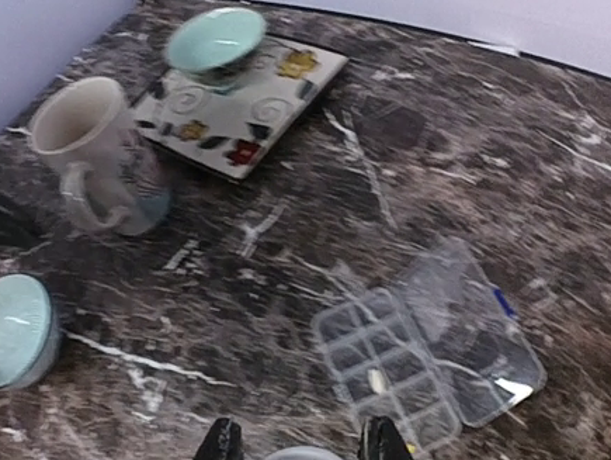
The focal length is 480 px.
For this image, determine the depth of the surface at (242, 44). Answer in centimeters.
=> ~52.9 cm.
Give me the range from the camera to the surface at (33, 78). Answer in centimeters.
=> ~67.7 cm.
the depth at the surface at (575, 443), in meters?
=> ~0.286 m.
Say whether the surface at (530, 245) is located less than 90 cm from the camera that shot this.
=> Yes.
